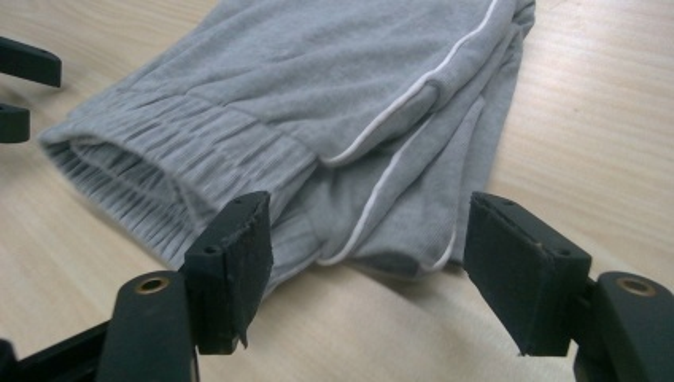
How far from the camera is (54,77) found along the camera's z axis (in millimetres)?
253

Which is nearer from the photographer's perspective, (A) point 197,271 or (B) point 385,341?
(A) point 197,271

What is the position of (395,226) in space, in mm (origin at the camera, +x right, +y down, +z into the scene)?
(24, 15, 143)

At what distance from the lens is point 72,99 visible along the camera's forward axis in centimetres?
25.1

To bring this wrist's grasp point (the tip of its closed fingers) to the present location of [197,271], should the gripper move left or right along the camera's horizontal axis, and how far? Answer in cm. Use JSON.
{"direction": "left", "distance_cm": 3.5}

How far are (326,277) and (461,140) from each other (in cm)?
8.7

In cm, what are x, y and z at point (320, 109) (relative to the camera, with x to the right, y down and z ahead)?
(-0.7, -3.6, 15.3)

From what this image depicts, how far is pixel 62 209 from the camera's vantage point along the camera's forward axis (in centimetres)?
19.2

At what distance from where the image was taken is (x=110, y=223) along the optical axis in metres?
0.180

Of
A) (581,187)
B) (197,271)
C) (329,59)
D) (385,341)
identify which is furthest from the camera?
(329,59)

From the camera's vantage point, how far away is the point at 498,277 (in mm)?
83

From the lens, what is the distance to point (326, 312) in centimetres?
13.7

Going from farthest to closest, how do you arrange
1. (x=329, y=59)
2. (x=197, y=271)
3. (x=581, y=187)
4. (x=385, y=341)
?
1. (x=329, y=59)
2. (x=581, y=187)
3. (x=385, y=341)
4. (x=197, y=271)

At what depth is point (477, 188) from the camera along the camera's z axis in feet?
0.506

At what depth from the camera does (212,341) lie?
7.0cm

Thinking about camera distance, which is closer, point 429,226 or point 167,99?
point 429,226

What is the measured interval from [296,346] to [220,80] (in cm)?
12.8

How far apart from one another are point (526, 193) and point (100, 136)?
0.628 ft

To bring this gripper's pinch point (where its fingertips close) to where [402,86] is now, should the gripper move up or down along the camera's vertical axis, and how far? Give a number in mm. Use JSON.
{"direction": "up", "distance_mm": 54}

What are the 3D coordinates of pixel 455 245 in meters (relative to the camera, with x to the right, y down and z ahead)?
(0.048, 0.022, 0.140)

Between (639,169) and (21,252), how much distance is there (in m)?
0.302

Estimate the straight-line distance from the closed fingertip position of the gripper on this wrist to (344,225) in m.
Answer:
0.030

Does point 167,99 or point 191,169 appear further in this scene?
point 167,99

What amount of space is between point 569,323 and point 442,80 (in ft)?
0.370

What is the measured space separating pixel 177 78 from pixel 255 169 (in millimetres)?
83

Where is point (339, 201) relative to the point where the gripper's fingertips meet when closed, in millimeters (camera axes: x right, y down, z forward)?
(-8, -2, 33)

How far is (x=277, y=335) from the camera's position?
0.444 feet
